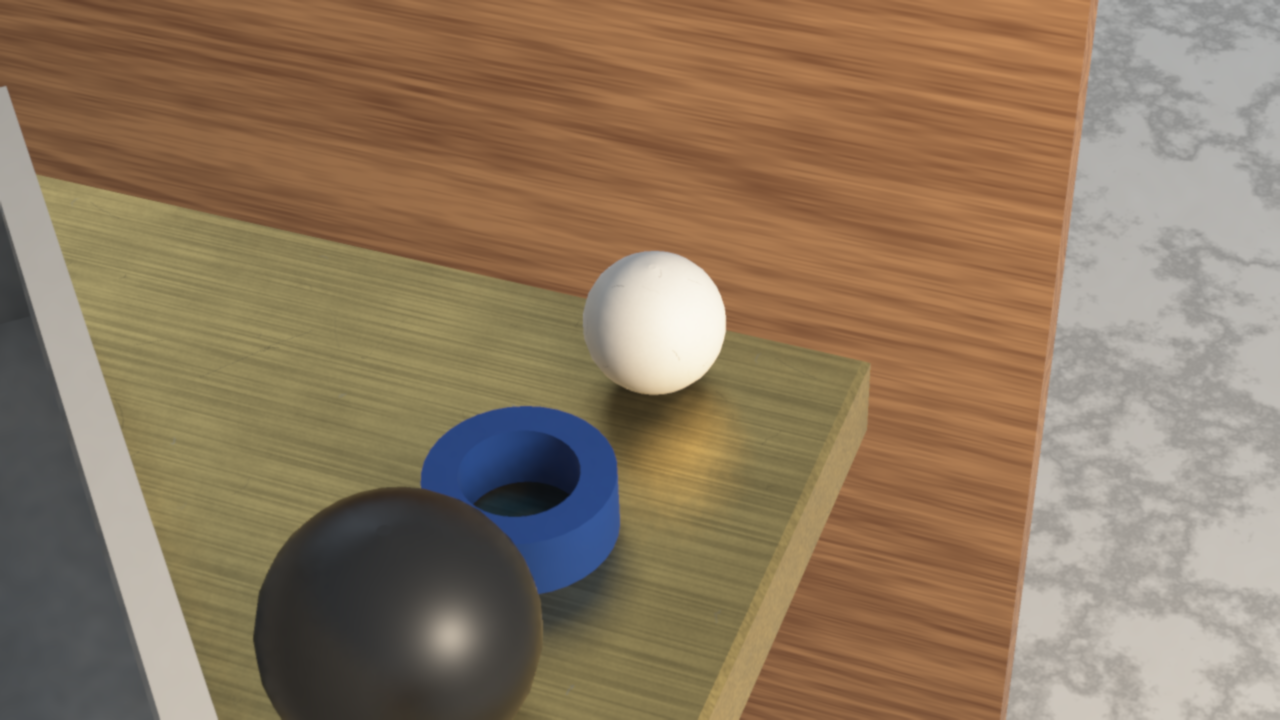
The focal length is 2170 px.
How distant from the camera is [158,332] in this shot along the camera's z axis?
639mm

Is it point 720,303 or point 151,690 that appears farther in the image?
point 720,303

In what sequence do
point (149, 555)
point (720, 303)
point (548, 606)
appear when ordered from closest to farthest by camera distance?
point (149, 555) < point (548, 606) < point (720, 303)

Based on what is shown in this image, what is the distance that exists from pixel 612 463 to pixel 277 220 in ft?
1.775

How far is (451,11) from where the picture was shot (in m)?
0.944

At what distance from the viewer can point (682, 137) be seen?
0.942 metres

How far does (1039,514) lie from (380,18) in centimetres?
67.9

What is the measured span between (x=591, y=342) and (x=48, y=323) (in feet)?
0.485

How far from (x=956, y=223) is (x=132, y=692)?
484 mm

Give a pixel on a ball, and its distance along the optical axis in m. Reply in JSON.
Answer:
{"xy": [654, 322], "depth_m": 0.585}

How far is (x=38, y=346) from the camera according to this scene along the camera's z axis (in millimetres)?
631

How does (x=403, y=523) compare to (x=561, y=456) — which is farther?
(x=561, y=456)

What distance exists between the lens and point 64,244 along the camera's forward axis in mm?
671

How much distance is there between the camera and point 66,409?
1.650 ft

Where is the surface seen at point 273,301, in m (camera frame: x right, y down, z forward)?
(-0.109, -0.017, 0.648)

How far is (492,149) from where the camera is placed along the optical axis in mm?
987

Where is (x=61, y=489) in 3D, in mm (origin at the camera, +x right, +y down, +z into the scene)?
(-156, 35, 586)

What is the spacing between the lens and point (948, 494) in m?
1.021
